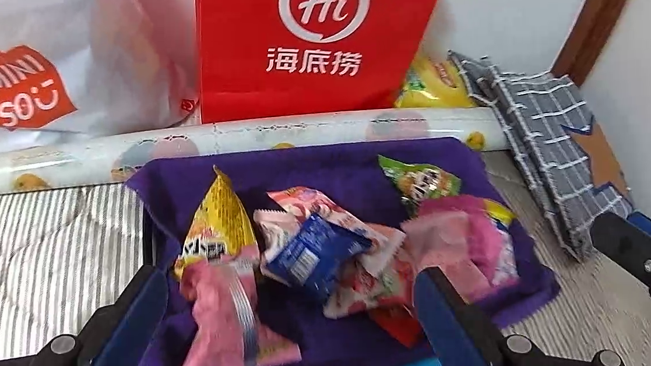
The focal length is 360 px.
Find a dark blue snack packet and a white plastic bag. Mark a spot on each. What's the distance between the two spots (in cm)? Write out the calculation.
Dark blue snack packet: pixel (311, 260), depth ≈ 24.8 cm
White plastic bag: pixel (29, 42), depth ≈ 20.5 cm
Difference in the image plane ≈ 26.7 cm
Depth difference = 24.8 - 20.5 = 4.3 cm
Distance = sqrt(difference in the image plane^2 + depth difference^2) = sqrt(26.7^2 + 4.3^2) = 27.0 cm
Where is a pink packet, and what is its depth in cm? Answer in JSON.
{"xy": [233, 344], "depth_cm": 18.9}
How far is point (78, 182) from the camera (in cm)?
28.9
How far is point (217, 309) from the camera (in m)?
0.19
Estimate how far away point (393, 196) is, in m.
0.34
